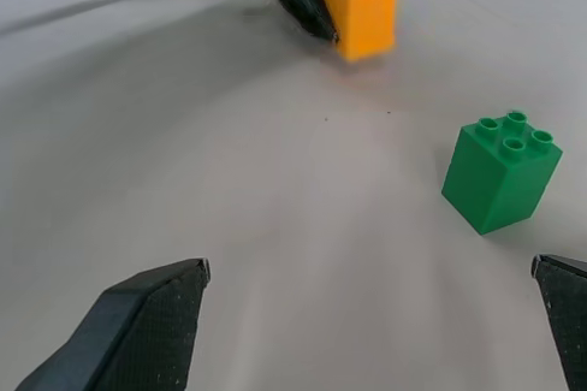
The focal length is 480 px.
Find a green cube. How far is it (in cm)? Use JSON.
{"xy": [504, 159], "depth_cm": 19.9}
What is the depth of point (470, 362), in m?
0.173
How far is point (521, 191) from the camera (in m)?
0.211
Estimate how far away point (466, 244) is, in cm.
21.8
